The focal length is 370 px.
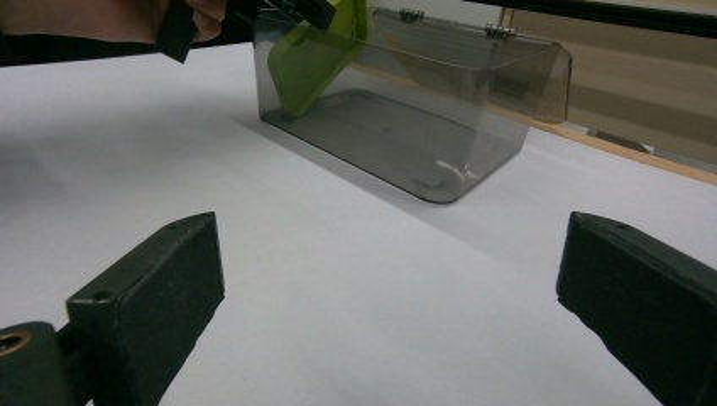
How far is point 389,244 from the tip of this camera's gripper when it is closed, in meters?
0.119

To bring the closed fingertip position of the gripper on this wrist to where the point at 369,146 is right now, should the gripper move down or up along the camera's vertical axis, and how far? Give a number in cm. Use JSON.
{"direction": "up", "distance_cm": 5.0}

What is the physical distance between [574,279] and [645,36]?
55.37 inches

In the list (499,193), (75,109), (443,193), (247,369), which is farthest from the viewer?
(75,109)

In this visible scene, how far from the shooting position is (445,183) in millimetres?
260

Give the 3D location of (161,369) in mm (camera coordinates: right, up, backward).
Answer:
(-36, -30, -66)

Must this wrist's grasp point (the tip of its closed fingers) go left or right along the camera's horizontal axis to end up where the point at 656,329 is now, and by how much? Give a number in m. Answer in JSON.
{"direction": "right", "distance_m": 0.048}

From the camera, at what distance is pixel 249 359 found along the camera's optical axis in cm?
15.9

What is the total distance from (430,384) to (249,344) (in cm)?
8.1

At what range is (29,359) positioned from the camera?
49 mm

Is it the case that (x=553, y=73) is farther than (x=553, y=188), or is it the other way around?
(x=553, y=73)

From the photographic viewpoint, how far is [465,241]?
0.238 m

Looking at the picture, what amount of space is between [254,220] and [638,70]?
4.568ft

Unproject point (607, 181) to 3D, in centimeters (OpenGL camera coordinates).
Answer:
(22.1, 1.8, -32.3)

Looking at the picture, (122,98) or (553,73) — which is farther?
(122,98)

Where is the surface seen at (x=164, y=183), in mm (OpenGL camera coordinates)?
(-140, 14, -265)

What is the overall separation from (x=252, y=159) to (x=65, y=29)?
6.10 inches

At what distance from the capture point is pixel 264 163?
30.2 centimetres

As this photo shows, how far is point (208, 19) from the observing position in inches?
11.66

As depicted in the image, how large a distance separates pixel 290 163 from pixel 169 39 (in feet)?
0.445

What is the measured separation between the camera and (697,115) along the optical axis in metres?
1.112

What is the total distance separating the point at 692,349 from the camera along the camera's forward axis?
0.209 feet

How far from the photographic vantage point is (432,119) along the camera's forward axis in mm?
239

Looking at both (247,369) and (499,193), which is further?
(499,193)

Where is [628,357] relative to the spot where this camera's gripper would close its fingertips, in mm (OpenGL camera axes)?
(48, -26, 35)

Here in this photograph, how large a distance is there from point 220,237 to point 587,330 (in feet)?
0.680

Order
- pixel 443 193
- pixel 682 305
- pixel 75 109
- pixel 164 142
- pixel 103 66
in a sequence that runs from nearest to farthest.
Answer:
pixel 682 305 → pixel 443 193 → pixel 164 142 → pixel 75 109 → pixel 103 66
